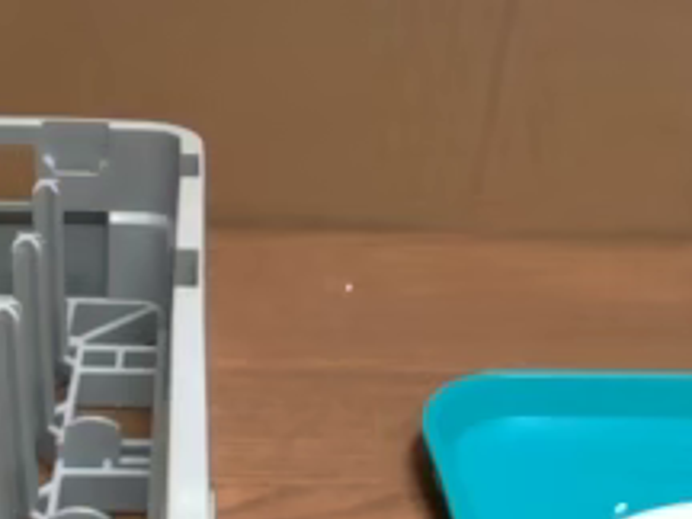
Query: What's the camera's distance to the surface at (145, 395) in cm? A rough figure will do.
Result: 42 centimetres
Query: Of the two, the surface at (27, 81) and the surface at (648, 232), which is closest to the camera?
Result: The surface at (27, 81)
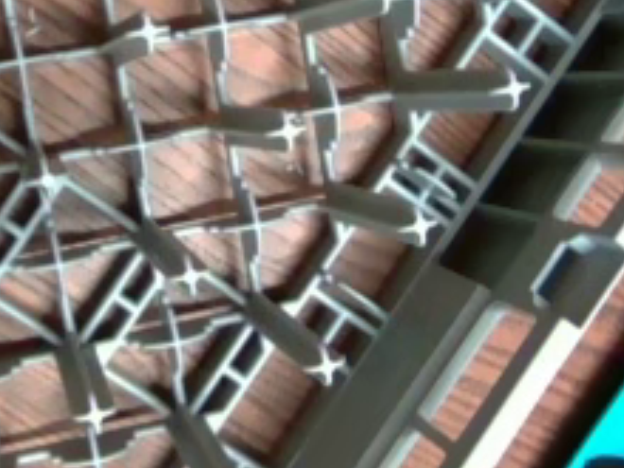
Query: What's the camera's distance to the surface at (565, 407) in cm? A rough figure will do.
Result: 44 centimetres
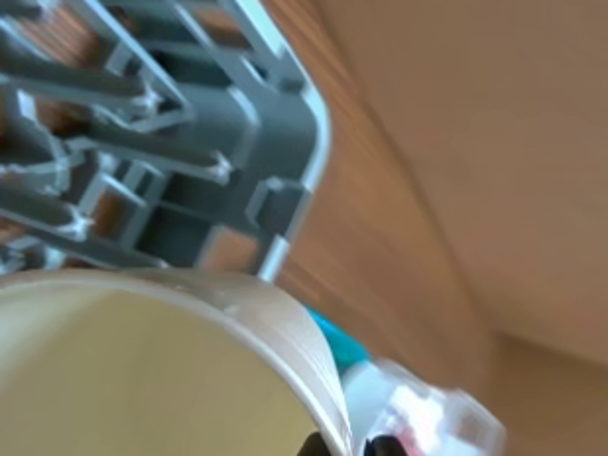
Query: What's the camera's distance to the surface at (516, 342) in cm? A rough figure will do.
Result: 126 centimetres
